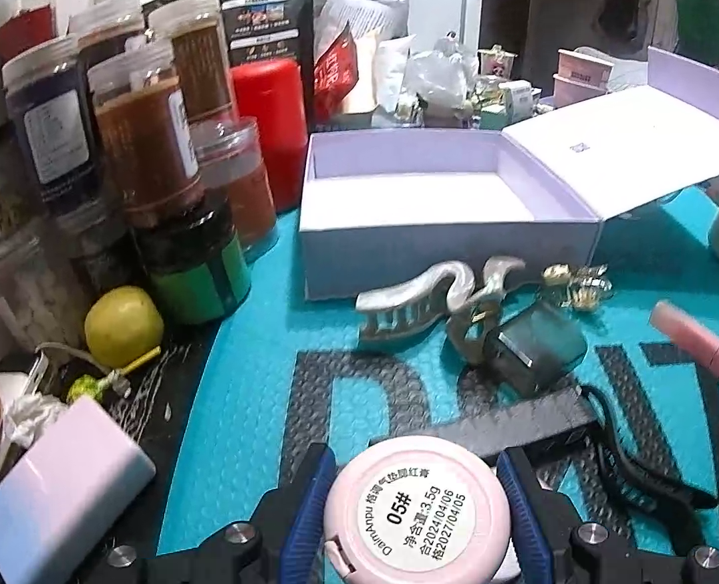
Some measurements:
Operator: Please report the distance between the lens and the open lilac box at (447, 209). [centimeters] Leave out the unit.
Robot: 39.8
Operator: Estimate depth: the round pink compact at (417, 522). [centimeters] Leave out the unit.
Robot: 8.8
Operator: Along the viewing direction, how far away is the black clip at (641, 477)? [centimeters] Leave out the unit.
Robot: 14.7
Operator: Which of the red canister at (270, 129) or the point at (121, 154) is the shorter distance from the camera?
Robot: point at (121, 154)
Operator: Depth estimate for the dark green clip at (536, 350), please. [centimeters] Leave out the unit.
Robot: 20.4
